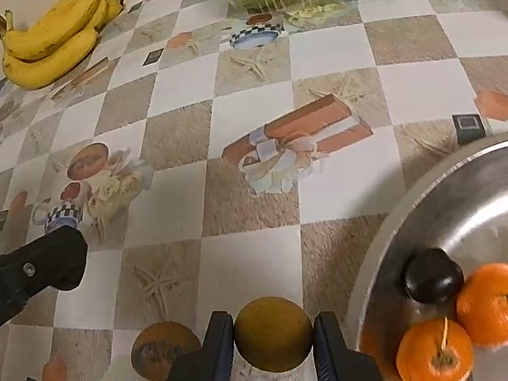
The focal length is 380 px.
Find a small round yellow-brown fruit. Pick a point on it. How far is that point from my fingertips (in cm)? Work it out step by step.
Where the fingertips would meet: at (271, 330), depth ≈ 12.9 cm
Small round yellow-brown fruit: at (272, 331), depth ≈ 11.7 cm
Ahead = object depth - fingertip depth = 11.7 - 12.9 = -1.2 cm
Right of the fingertips ≈ 0.0 cm
Down from the fingertips ≈ -0.3 cm
Total distance = sqrt(ahead^2 + right^2 + down^2) = sqrt((-1.2)^2 + 0.0^2 + (-0.3)^2) = 1.2 cm
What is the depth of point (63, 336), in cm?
25.0
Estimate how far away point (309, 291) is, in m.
0.209
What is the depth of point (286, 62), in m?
0.289
